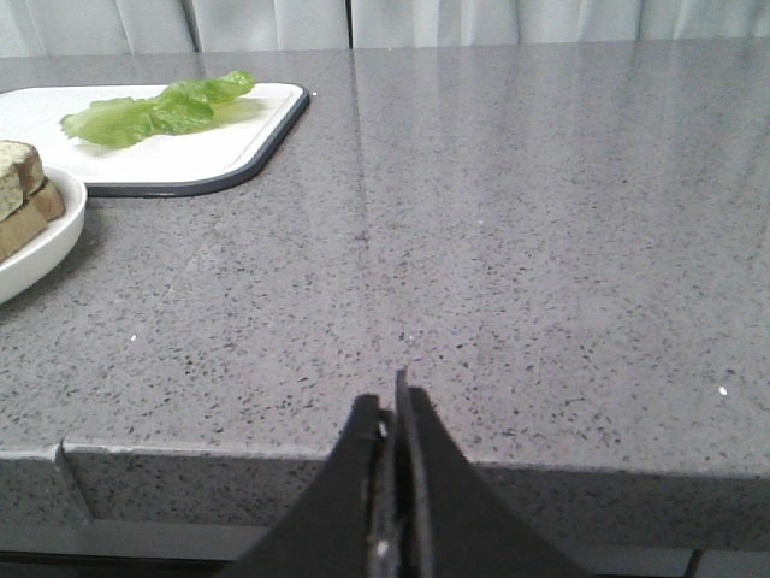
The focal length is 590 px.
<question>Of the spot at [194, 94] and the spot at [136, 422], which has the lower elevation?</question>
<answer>The spot at [136, 422]</answer>
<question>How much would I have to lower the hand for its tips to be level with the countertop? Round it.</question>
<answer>About 6 centimetres</answer>
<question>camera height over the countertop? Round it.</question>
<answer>About 15 centimetres</answer>
